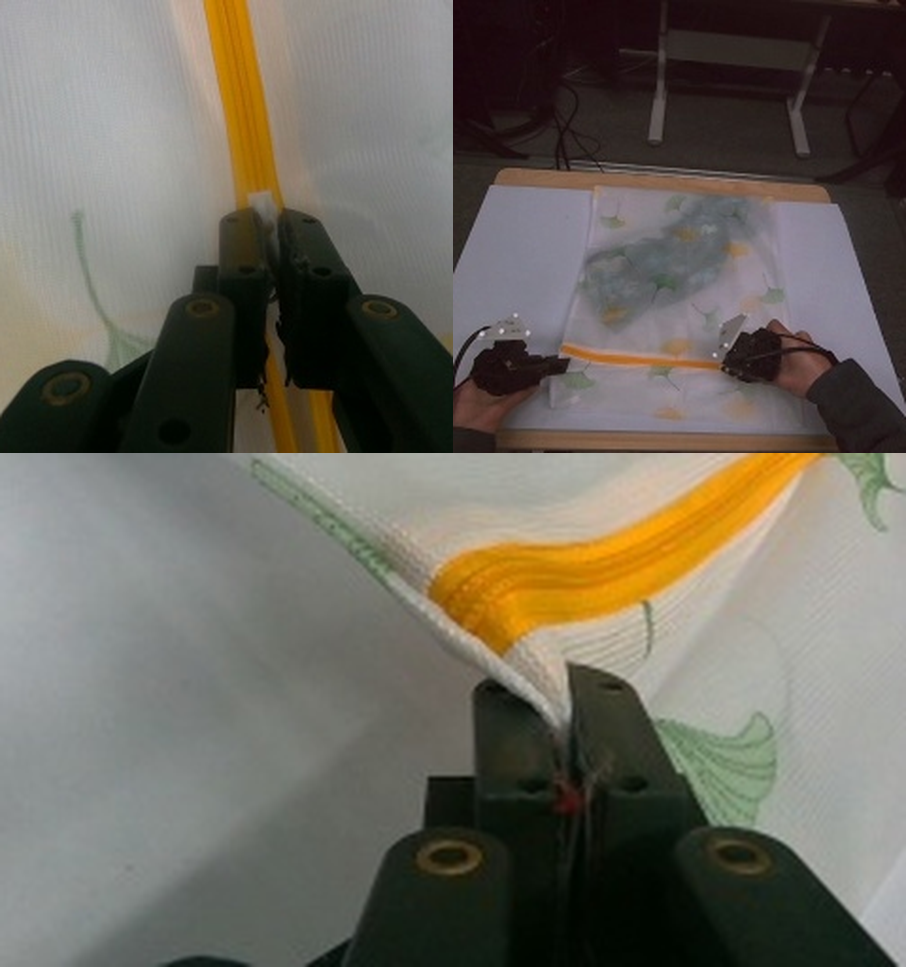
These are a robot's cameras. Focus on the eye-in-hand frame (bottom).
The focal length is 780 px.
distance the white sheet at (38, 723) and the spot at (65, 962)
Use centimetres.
approximately 3.5 cm

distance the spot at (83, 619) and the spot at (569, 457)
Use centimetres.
approximately 10.8 cm

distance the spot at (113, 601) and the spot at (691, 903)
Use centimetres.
approximately 10.4 cm

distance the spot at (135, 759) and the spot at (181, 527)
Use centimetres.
approximately 4.3 cm

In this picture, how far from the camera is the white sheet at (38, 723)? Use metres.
approximately 0.117 m

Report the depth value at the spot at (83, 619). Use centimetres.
approximately 12.6 cm

